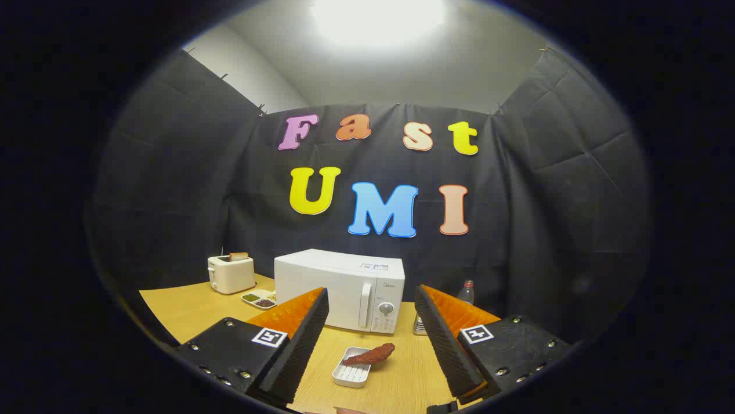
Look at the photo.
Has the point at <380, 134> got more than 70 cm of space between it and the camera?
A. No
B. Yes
B. Yes
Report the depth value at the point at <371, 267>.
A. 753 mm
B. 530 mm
B. 530 mm
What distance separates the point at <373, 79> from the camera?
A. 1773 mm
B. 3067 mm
A. 1773 mm
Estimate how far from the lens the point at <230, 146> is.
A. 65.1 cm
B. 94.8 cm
B. 94.8 cm
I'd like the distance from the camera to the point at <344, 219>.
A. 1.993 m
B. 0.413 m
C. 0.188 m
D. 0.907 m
D. 0.907 m
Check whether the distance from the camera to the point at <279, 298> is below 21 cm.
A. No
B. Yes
A. No
